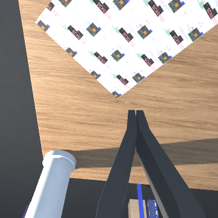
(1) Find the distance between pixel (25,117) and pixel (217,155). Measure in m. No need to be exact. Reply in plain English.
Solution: Best guess: 1.5m.
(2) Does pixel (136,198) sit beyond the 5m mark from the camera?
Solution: No.
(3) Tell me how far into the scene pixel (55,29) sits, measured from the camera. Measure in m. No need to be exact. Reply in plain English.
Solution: The camera is 0.3m from pixel (55,29).
